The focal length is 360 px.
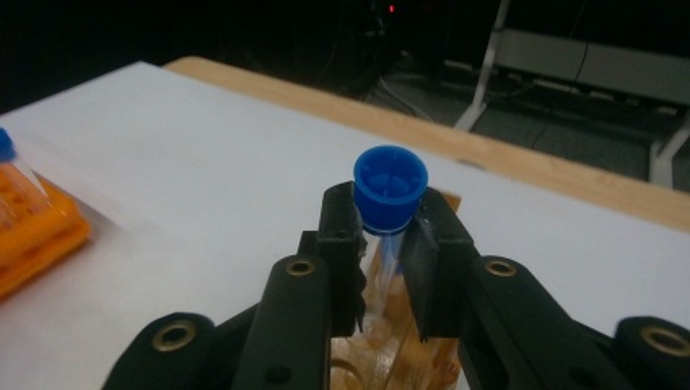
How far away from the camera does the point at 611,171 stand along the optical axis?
4.538 feet

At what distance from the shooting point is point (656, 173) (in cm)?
135.3

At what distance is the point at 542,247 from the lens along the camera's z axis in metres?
0.301

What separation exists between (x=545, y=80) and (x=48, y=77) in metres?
2.085

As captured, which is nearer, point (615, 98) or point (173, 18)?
point (173, 18)

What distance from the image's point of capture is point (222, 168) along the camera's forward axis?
38.0 centimetres

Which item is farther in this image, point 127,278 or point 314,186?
point 314,186

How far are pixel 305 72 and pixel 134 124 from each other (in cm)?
128.7

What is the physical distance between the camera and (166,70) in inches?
22.16

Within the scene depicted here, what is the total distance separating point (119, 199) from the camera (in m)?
0.343

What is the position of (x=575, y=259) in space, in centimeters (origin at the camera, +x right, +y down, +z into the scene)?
(19.2, 5.4, 29.3)

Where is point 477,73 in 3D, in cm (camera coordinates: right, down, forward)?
(76.4, -69.4, 202.4)

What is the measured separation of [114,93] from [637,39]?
189.8 centimetres

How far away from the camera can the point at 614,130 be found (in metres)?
1.602

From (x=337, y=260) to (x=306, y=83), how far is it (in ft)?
5.591

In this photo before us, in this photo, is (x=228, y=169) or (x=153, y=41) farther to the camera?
(x=153, y=41)

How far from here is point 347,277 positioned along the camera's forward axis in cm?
6.7
